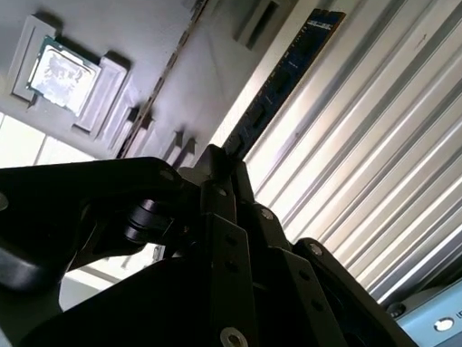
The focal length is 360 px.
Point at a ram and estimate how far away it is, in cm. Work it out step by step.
Location: (291, 64)
Opposite edges: (230, 154), (330, 12)
Apparent span = √((330 - 230)² + (154 - 12)²) = 174 px
Real span ≈ 6.4 cm
Depth = focal length · real span / apparent span = 360 · 6.4 / 174 = 13.2 cm
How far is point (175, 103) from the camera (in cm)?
24.8
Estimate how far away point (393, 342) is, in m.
0.085
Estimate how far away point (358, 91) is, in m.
0.255
